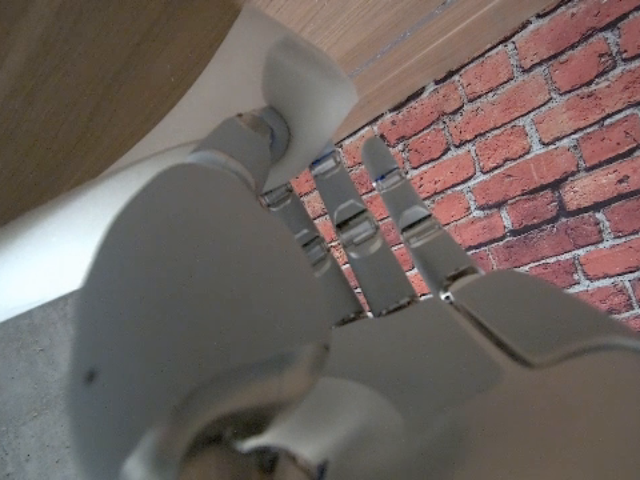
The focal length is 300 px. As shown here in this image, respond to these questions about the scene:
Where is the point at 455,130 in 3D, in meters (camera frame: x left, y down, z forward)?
(-0.291, -0.218, 0.658)

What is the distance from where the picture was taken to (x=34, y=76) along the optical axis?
0.219 meters

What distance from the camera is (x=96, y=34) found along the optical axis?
21.4 centimetres

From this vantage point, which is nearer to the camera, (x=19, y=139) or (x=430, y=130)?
(x=19, y=139)

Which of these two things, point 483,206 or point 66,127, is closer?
point 66,127

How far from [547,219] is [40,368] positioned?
1219mm

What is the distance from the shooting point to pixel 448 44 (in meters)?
0.519

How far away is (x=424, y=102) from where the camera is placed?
0.671 m

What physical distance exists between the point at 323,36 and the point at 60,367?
0.956 meters

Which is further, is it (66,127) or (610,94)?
(610,94)

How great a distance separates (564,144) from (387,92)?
0.353 m

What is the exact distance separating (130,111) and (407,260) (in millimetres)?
625

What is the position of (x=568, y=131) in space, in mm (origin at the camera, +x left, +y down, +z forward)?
(-473, -190, 588)

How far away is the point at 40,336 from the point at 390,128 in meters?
1.005

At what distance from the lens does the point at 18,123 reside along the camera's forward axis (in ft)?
0.822

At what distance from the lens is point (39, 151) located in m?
0.295

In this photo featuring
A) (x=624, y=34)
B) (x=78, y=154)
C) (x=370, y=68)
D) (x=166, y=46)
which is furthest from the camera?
(x=624, y=34)

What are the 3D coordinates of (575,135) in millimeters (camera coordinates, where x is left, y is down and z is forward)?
(-484, -182, 587)

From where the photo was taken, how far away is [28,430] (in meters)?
0.662

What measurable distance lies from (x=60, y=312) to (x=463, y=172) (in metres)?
1.089

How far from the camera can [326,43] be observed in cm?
35.4

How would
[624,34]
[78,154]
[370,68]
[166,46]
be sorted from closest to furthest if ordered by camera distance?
[166,46] < [78,154] < [370,68] < [624,34]

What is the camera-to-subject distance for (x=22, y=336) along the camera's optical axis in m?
0.706
